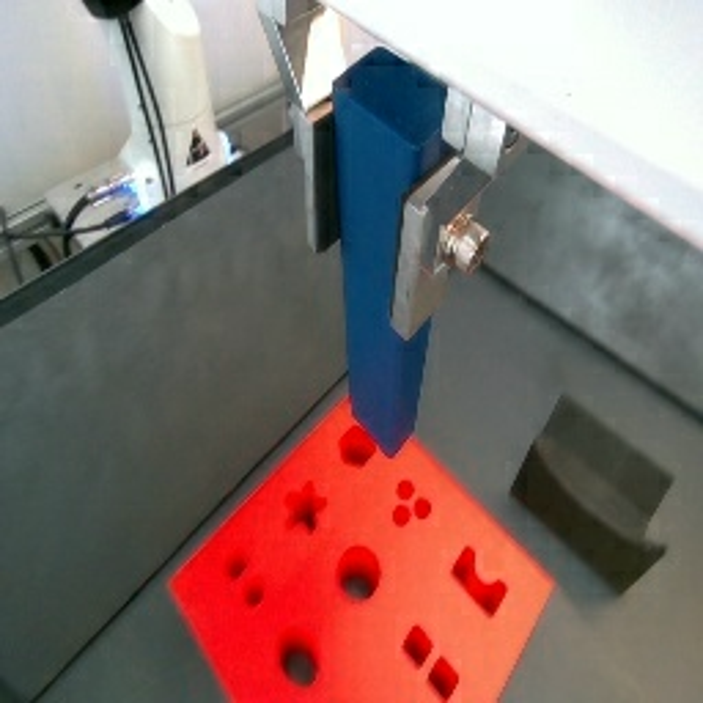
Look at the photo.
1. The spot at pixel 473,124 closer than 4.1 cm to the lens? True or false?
False
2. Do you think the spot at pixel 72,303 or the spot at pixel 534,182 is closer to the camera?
the spot at pixel 72,303
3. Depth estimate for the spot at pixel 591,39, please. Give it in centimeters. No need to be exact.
Roughly 6 cm.
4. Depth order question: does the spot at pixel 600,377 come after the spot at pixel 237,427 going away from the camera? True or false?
True
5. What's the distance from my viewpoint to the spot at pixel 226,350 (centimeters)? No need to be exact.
I'd say 45 cm.
